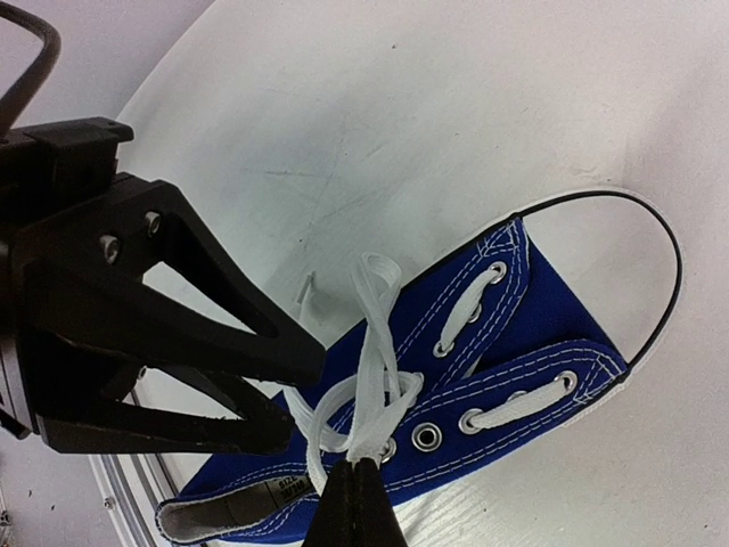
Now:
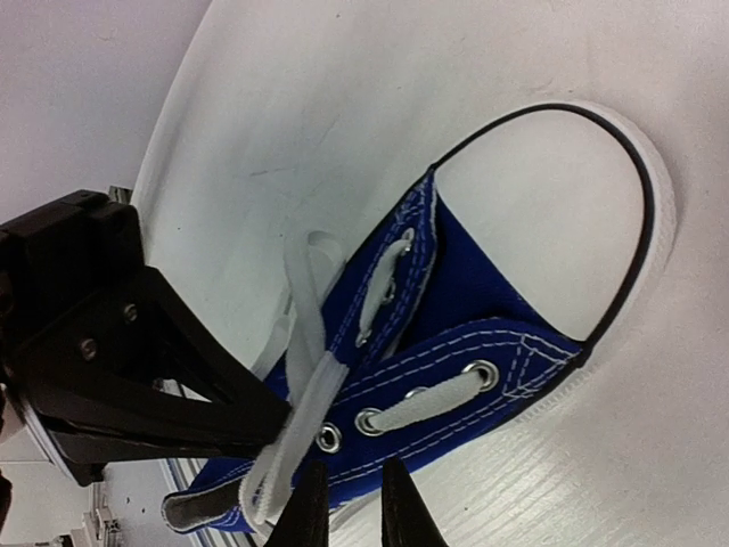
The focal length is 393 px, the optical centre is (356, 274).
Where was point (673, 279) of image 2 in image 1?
[666, 331]
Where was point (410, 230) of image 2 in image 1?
[500, 264]
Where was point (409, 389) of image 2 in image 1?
[511, 392]
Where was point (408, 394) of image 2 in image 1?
[509, 397]
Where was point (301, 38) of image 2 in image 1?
[347, 54]
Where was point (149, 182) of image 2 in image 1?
hidden
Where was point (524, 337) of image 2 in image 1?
[599, 356]
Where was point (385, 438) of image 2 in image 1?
[479, 435]
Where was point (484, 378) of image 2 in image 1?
[566, 386]
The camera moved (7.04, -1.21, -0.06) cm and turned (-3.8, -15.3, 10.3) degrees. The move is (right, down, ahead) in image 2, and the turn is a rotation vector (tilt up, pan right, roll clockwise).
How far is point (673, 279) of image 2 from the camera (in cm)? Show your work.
Match in image 1: (666, 331)
Lens distortion: too large to triangulate
Depth ≈ 9.5 cm
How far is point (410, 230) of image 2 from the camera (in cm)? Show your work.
Match in image 1: (500, 264)
Lens distortion: small
Corrected for the turn = (500, 264) rotated by (3.8, 15.3, -10.3) degrees = (629, 194)
Disparity in x = 629 - 410 = 219 px
Pixels from centre = 629 - 356 = 273 px
Depth = (focal length × move right - pixels from centre × move ahead) / disparity = (393 × 7.04 - 273 × (-0.06)) / 219 = (2766.72 - (-16.38)) / 219 = 2783.1 / 219 = 12.7 cm
